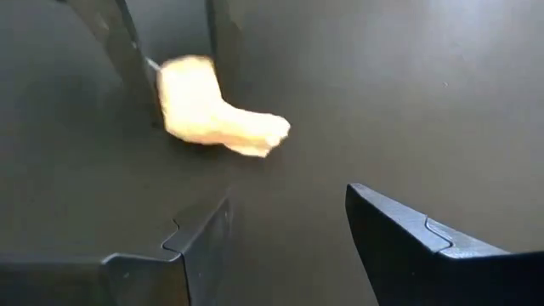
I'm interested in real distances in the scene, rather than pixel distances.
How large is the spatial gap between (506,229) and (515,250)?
0.012 m

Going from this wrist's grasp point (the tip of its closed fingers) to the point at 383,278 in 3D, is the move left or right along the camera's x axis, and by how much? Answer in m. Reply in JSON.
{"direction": "right", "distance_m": 0.022}

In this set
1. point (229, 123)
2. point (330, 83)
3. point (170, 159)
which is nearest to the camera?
point (229, 123)

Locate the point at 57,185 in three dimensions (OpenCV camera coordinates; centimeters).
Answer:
(-10.9, 1.6, 14.0)

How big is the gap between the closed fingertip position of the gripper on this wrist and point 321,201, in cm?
4.8

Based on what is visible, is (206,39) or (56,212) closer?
(56,212)

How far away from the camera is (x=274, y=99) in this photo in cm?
17.4

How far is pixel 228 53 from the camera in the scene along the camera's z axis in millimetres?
128

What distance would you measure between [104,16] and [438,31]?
0.230 meters

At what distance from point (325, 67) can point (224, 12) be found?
9.5 cm

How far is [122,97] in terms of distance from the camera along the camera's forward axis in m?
0.163

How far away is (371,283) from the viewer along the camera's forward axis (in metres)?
0.087

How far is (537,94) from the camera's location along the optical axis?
20.3 centimetres

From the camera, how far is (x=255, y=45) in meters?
0.189

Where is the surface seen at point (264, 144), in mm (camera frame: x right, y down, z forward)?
(-3, -5, 132)

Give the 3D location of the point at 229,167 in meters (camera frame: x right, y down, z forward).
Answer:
(-0.023, 0.008, 0.154)

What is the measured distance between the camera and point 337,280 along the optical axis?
13.9 cm

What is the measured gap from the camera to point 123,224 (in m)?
0.137

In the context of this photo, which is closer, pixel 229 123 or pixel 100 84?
pixel 229 123

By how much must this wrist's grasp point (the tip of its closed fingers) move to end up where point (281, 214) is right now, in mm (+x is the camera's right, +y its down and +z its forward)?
(-4, 14, 39)

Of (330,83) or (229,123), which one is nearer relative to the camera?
(229,123)

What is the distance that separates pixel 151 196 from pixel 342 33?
0.171m

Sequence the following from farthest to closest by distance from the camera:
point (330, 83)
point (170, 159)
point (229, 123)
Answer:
point (330, 83), point (170, 159), point (229, 123)

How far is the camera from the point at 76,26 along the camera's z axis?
178mm

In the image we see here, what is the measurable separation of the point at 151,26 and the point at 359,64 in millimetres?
144

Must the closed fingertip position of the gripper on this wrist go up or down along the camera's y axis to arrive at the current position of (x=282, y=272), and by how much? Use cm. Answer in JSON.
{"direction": "down", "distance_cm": 4.1}

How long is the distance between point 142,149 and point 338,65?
137 mm
